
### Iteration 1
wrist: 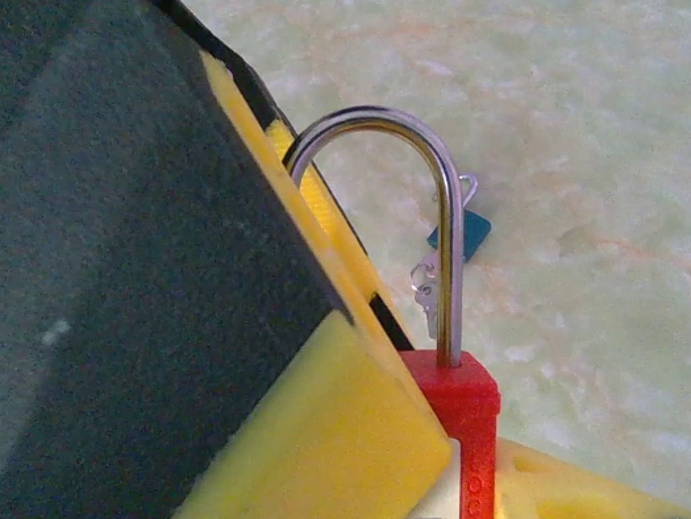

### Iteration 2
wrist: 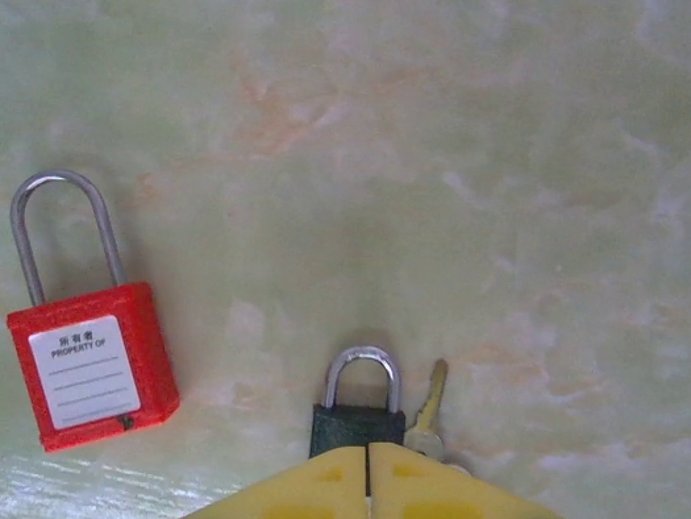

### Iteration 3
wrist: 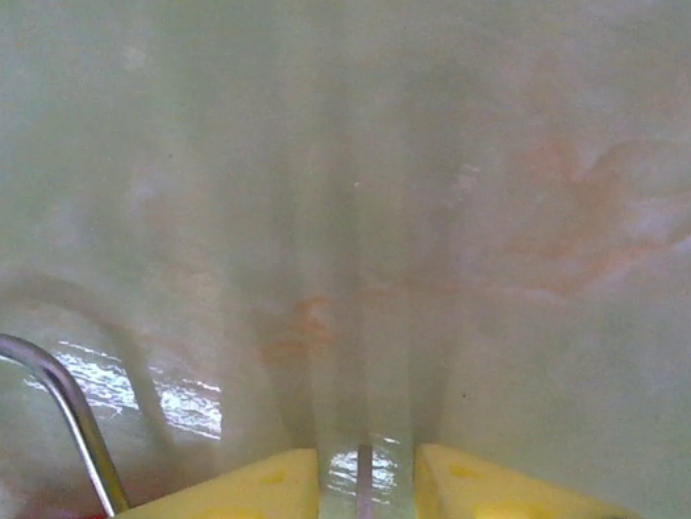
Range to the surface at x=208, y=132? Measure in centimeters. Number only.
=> 8.0
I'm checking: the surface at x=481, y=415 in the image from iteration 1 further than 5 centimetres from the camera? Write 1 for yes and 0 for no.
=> 1
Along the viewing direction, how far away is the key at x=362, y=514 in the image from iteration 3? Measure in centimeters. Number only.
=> 9.6
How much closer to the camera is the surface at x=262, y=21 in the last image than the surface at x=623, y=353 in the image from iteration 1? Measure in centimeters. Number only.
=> 15.0
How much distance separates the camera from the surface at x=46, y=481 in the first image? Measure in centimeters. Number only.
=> 4.6
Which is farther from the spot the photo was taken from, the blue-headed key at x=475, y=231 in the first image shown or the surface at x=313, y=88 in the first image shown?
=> surface at x=313, y=88 in the first image shown
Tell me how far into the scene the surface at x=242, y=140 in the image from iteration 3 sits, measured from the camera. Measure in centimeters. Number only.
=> 8.1
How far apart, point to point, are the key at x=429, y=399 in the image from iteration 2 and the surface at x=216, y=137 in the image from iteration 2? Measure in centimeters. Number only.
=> 11.8
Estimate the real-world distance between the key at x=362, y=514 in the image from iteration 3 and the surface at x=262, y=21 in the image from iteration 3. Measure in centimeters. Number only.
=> 8.7
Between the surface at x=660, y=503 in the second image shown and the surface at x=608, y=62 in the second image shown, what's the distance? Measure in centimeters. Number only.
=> 16.6
